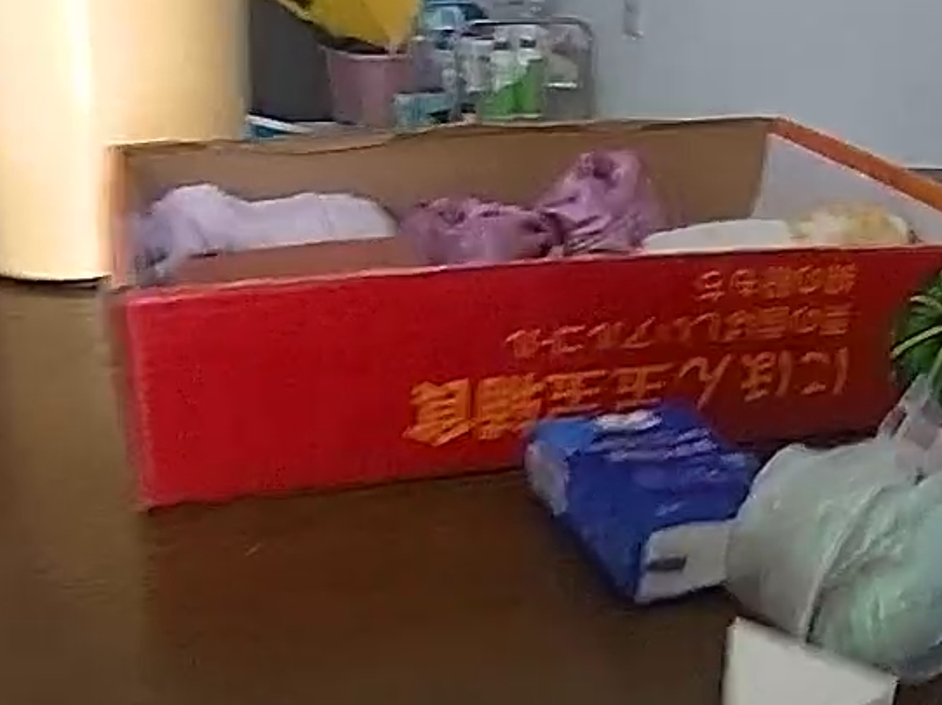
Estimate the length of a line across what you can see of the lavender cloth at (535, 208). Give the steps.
True size ≈ 11.4 cm
Edges: (403, 220), (658, 197)
Apparent size = √((658 - 403)² + (220 - 197)²) = 256 px
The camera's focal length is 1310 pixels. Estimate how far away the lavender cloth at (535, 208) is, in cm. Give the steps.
Distance from the camera = focal length × true size / apparent size = 1310 × 11.4 / 256 = 58.3 cm
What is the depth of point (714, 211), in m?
0.643
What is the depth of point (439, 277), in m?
0.380
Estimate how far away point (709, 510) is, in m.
0.349
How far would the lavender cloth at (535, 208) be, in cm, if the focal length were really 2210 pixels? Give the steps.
Distance from the camera = focal length × true size / apparent size = 2210 × 11.4 / 256 = 98.4 cm
